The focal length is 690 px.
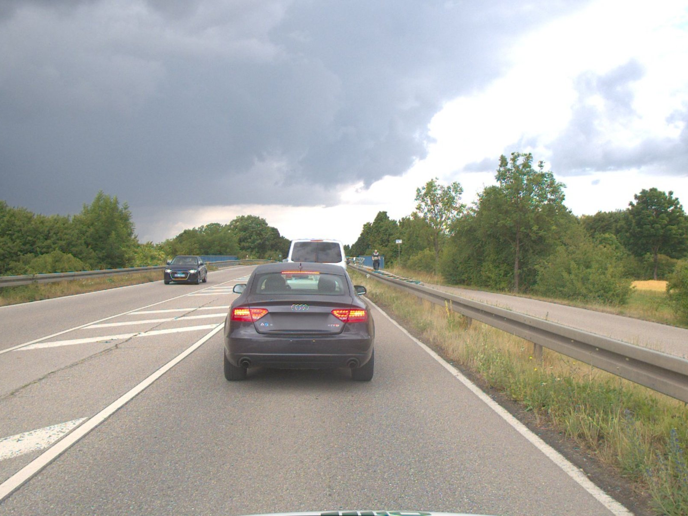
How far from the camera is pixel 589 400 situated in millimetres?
6440

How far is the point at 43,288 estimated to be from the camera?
81.2 feet

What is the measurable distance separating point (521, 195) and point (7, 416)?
90.9ft

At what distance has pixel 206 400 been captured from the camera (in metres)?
7.26

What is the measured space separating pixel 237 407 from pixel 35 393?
2278 mm

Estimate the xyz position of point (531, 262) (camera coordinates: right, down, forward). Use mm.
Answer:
(8361, 168, 31021)

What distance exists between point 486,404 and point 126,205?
4097 centimetres

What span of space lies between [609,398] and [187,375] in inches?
199

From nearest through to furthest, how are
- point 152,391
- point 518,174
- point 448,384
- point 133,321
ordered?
point 152,391
point 448,384
point 133,321
point 518,174

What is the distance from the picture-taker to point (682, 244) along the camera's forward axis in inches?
2793

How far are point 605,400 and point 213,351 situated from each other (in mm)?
6484

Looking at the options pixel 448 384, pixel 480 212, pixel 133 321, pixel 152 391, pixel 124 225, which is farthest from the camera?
pixel 124 225

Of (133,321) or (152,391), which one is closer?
(152,391)

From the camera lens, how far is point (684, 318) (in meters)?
17.5

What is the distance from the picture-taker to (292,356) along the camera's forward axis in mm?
7553

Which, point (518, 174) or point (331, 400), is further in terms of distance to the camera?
point (518, 174)

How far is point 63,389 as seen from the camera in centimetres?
783

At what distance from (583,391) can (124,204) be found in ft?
136

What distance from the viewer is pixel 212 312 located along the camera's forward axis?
18.3 metres

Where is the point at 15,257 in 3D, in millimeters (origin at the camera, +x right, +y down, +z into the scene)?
(-18819, -4, 39680)

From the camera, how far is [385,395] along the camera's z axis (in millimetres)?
7612

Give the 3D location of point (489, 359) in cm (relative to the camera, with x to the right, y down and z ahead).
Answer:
(189, 125, 903)

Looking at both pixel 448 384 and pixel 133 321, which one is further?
pixel 133 321
